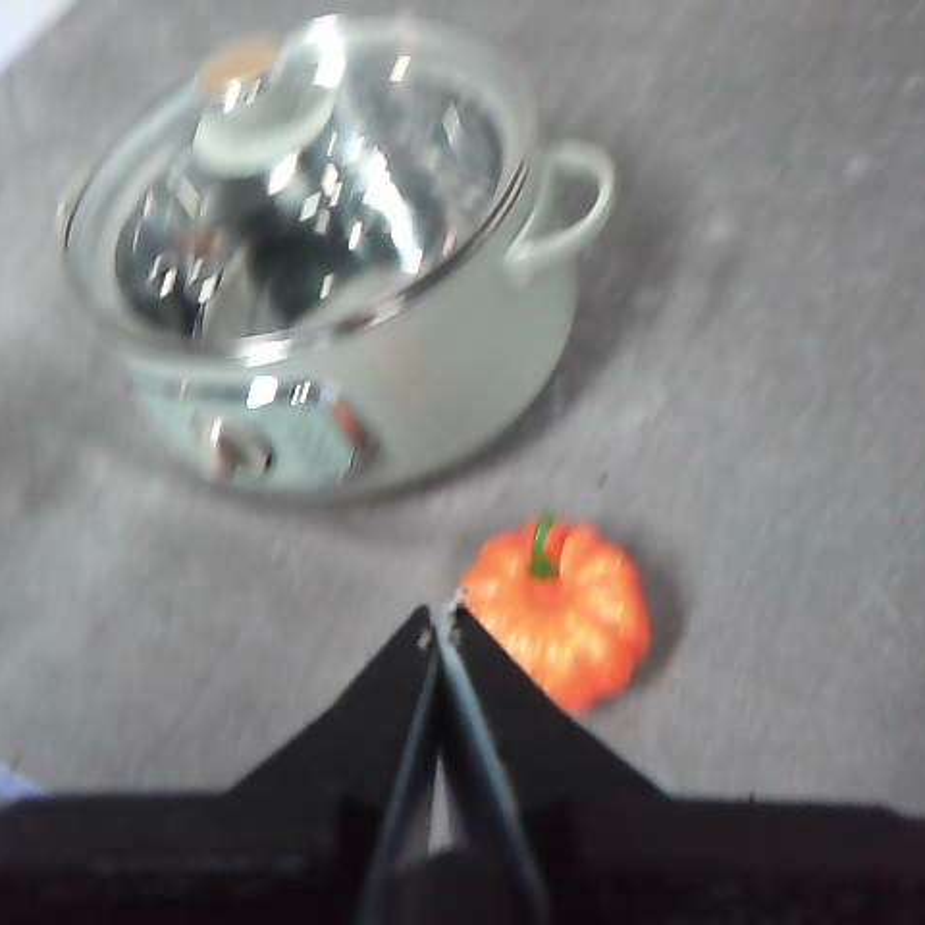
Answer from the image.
(1) Pretend the robot grabs the lid and brings it to the orange pumpkin. Does the gripper carry it left or right in the frame?
A) left
B) right
Solution: B)
(2) Express, in the camera's frame, the shift needed to bring the pot at pixel (320, 255) to the location of the orange pumpkin at pixel (552, 588): left/right, up/down, forward/back.
A) left: 12.2 cm / up: 18.2 cm / back: 17.8 cm
B) right: 12.2 cm / down: 18.2 cm / back: 17.8 cm
C) left: 12.2 cm / down: 18.2 cm / back: 17.8 cm
D) right: 12.2 cm / up: 18.2 cm / back: 17.8 cm
Solution: B)
(3) Should the orange pumpkin go down or up in the frame in order to reach the lid?
A) down
B) up
Solution: B)
(4) Is the pot at pixel (320, 255) less wide than 10 cm?
A) No
B) Yes
Solution: A)
